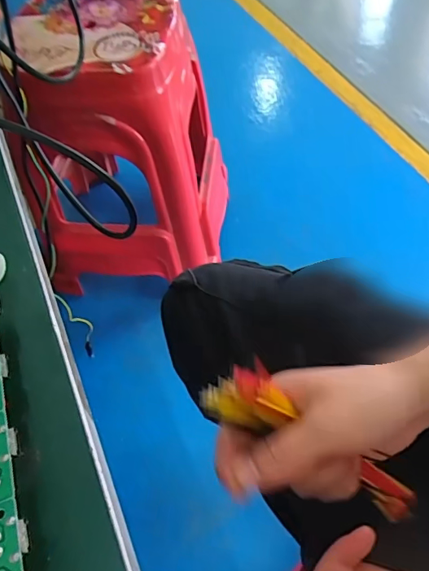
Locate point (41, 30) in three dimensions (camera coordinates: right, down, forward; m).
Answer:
(-0.279, -0.412, 0.800)

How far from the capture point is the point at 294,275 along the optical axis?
43.3cm

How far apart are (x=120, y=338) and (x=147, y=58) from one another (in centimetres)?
53.8

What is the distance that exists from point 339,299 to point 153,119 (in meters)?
0.511

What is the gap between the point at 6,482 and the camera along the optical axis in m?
0.133

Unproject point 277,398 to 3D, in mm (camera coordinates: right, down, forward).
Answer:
(33, 59, 261)

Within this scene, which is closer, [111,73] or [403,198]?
[111,73]

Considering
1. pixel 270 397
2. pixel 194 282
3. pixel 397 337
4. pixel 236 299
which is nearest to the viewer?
pixel 270 397

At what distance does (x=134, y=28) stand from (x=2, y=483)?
829 mm

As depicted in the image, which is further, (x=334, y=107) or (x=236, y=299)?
(x=334, y=107)

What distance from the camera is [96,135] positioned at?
0.796 meters

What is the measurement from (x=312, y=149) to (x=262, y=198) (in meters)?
0.229

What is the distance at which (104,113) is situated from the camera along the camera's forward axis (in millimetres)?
766

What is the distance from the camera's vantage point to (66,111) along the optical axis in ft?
2.502

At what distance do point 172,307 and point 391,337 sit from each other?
223mm

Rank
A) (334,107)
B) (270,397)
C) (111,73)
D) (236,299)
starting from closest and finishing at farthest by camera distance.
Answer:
1. (270,397)
2. (236,299)
3. (111,73)
4. (334,107)

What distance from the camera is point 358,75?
149.0 cm

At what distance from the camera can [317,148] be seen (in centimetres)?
145.5

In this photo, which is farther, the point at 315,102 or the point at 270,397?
the point at 315,102

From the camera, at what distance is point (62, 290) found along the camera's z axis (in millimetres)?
1129

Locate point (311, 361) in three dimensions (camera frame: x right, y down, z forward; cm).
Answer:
(8.3, 6.5, 42.8)

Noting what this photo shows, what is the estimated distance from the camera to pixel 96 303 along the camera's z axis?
105.6 cm

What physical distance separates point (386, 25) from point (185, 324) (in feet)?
5.311
